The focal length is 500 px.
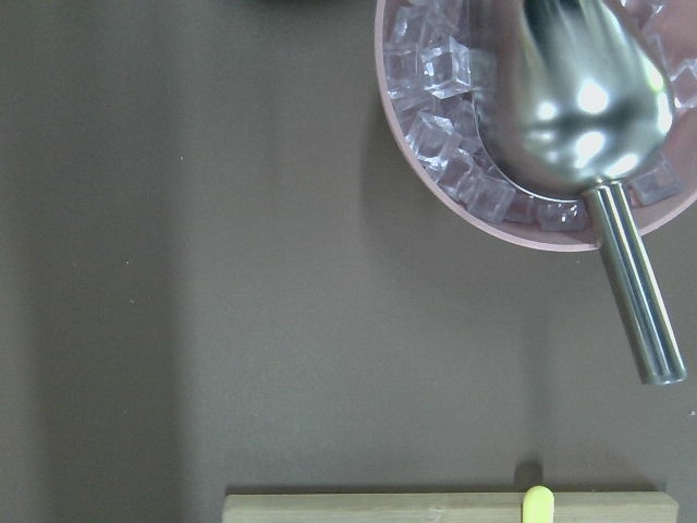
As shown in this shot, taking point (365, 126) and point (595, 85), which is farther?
point (365, 126)

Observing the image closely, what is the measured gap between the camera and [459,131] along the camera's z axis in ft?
0.897

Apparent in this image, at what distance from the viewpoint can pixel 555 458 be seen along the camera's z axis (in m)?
0.369

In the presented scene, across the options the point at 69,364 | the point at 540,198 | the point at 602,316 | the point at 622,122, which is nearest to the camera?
the point at 622,122

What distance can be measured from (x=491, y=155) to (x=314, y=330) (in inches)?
6.31

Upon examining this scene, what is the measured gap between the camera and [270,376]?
34.0cm

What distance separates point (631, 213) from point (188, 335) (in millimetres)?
266

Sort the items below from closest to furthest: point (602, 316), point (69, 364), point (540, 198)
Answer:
1. point (540, 198)
2. point (69, 364)
3. point (602, 316)

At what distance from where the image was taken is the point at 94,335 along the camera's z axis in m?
0.324

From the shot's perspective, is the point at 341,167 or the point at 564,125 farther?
the point at 341,167

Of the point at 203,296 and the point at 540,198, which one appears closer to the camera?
the point at 540,198

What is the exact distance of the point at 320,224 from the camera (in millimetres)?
331

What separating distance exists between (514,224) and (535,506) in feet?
0.681

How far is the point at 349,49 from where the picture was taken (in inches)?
12.62

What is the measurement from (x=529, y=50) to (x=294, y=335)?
0.716ft

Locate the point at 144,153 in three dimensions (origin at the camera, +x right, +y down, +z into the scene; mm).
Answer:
(-128, -67, 315)

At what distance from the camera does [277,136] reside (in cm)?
32.2

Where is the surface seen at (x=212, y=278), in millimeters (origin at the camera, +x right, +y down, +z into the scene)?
(-89, 12, 328)

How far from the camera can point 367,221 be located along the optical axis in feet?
1.097

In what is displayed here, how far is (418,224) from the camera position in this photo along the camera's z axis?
338mm

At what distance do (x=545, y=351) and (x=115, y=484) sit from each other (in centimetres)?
30.9

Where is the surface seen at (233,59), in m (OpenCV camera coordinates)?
(-0.072, -0.125, 0.314)

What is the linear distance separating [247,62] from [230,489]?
28.3 cm
